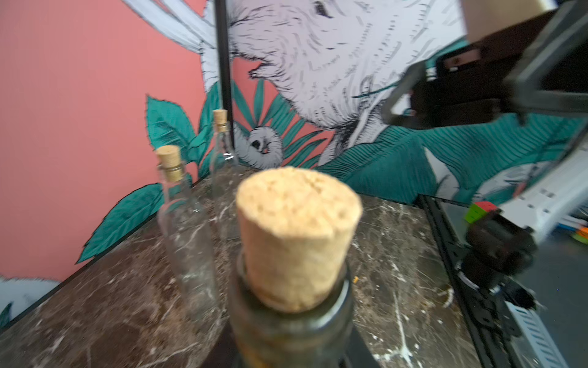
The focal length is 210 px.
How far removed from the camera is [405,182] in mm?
703

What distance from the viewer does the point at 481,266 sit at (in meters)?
0.395

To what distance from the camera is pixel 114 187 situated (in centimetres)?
46.9

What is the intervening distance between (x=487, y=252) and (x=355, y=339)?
0.458 meters

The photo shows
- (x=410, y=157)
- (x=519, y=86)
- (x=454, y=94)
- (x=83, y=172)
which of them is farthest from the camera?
(x=410, y=157)

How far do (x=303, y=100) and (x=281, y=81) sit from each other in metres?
0.096

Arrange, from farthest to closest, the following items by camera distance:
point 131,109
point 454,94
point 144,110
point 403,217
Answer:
point 403,217
point 144,110
point 131,109
point 454,94

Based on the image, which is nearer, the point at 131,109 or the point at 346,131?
the point at 131,109

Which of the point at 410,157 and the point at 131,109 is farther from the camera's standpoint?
the point at 410,157

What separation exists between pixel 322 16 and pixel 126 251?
0.735 m

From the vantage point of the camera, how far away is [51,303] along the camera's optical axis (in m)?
0.348

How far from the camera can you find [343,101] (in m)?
0.655

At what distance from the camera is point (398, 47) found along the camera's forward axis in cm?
55.1

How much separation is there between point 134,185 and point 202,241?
35.6 centimetres

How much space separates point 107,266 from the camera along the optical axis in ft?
1.347

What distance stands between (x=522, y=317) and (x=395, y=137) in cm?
46.2

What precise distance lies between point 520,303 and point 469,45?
1.659 feet

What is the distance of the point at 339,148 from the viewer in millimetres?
728

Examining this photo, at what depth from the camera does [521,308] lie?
398 millimetres

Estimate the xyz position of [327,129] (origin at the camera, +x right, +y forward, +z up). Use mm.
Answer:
(133, 710, 157)

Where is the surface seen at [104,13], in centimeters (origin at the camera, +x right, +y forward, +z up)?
(-35.4, 39.4, 29.6)

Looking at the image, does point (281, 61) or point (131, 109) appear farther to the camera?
point (281, 61)

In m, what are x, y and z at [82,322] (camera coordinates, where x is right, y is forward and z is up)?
(-0.330, 0.329, -0.216)
